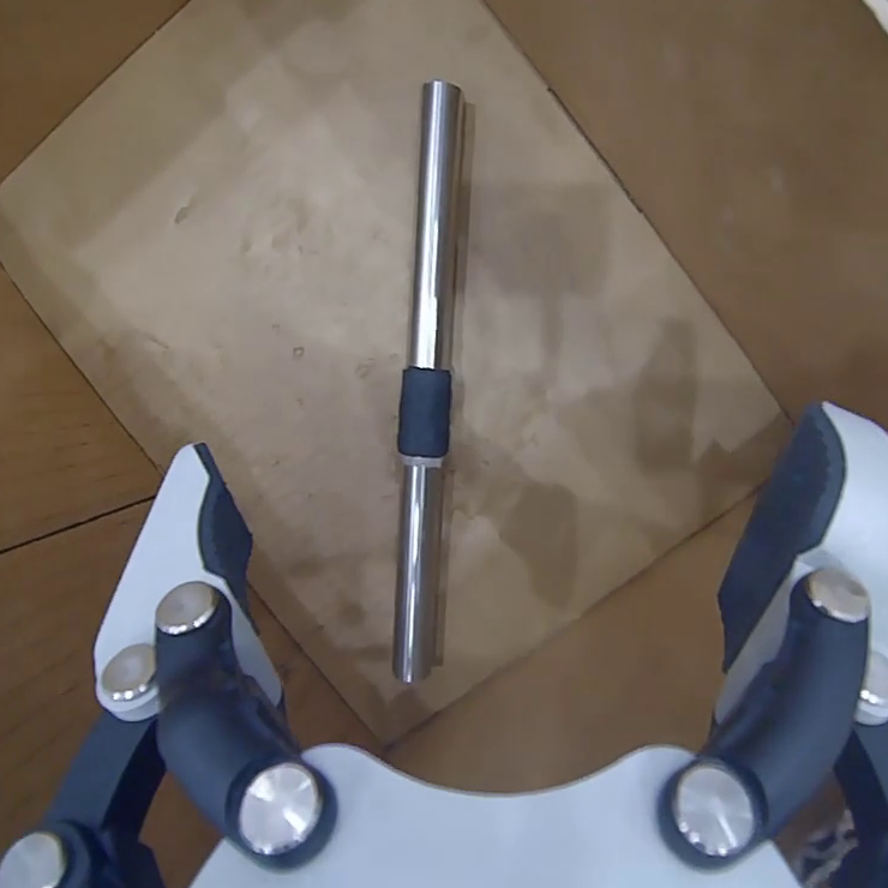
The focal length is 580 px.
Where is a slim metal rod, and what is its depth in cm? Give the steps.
Pixel: (430, 273)
Edge pixels: (411, 685), (445, 82)
Apparent span = sqrt((445 - 411)**2 + (685 - 82)**2) = 604 px
True span ~ 23.8 cm
Depth = focal length * true span / apparent span = 580 * 23.8 / 604 = 22.9 cm
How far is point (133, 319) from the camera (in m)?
0.243
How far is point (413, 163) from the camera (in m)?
0.237
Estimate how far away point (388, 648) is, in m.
0.246
